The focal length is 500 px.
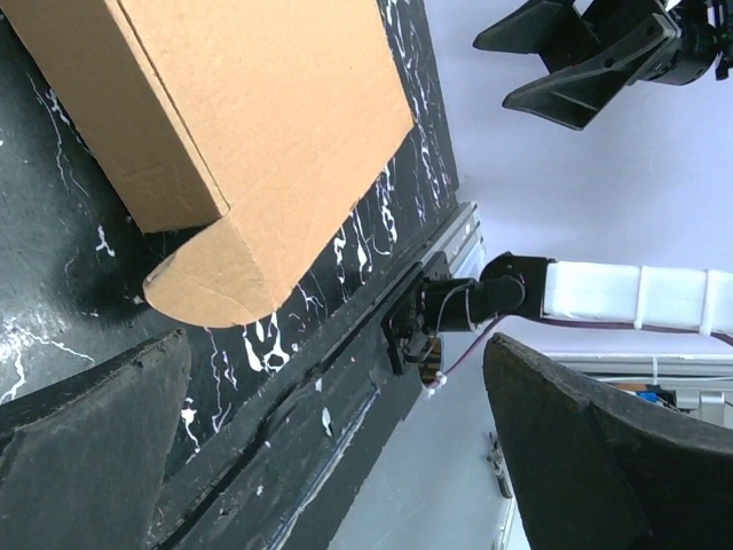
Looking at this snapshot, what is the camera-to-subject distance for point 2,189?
0.20 m

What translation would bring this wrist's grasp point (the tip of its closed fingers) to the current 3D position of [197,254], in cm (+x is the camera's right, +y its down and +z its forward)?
(-6.8, -2.8, 7.5)

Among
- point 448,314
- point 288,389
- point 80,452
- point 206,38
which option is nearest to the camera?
point 80,452

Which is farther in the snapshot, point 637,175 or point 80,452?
point 637,175

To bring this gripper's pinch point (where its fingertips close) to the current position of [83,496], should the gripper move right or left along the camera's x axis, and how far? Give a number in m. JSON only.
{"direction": "left", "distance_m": 0.041}

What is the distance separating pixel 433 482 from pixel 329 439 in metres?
0.25

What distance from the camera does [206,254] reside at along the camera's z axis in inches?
8.96

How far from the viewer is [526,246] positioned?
824 millimetres

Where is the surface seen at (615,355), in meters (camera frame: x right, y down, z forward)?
(0.402, 0.131, 0.814)

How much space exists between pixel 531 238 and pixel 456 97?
0.837 ft

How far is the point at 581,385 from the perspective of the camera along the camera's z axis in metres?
0.10

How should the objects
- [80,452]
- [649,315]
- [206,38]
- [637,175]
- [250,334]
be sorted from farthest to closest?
[637,175]
[649,315]
[250,334]
[206,38]
[80,452]

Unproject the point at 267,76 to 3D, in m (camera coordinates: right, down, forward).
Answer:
(-0.053, -0.107, 0.265)

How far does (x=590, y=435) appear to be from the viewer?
0.09 metres

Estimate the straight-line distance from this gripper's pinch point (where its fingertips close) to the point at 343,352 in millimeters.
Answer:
300

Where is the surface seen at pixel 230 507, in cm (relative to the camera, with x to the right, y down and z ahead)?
(-8.7, 14.8, 30.9)

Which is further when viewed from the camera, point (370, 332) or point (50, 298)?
point (370, 332)

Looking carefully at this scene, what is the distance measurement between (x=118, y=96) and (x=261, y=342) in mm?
185

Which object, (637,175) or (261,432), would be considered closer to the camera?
(261,432)

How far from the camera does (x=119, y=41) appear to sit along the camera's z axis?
18.9 cm

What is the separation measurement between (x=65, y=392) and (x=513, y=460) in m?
0.10

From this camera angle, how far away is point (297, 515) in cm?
36.0

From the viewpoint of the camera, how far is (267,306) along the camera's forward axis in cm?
25.1

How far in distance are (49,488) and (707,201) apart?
816mm

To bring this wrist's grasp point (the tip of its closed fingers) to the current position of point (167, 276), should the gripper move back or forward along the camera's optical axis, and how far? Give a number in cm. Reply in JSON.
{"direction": "forward", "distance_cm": 6.9}

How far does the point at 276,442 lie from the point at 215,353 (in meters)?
0.09

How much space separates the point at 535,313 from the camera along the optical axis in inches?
19.90
